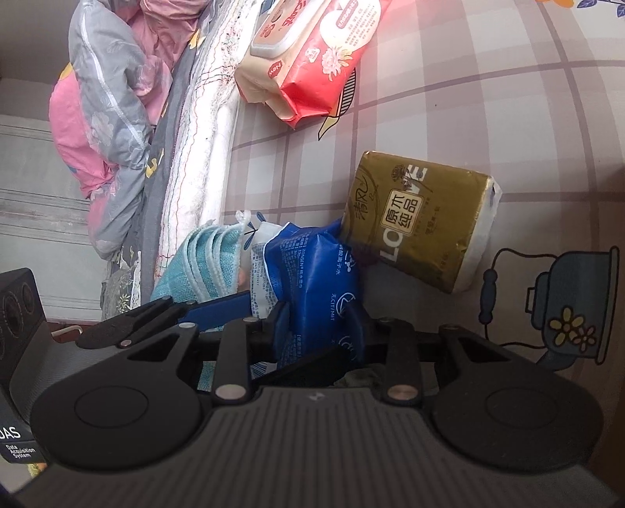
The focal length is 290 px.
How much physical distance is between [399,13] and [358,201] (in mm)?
167

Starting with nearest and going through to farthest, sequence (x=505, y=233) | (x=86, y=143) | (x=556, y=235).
(x=556, y=235) < (x=505, y=233) < (x=86, y=143)

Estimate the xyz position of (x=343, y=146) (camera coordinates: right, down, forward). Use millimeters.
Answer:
(19, -68, 206)

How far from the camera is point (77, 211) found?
1923mm

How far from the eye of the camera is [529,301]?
10.8 centimetres

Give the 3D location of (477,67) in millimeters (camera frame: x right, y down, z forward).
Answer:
(96, -102, 132)

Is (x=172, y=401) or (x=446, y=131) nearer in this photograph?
(x=172, y=401)

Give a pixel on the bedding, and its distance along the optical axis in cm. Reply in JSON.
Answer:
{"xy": [106, 106], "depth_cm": 52.7}

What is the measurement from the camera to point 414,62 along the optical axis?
0.542 ft

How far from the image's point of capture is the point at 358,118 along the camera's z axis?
0.651 ft

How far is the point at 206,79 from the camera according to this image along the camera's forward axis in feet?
1.05

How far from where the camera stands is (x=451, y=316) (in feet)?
0.45

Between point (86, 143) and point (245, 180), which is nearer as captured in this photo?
point (245, 180)

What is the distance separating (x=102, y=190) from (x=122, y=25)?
2.361ft

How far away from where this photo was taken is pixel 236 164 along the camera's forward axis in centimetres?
30.3

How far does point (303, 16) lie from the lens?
0.17 m

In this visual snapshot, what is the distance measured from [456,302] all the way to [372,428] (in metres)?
0.11

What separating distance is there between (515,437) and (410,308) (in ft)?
0.40
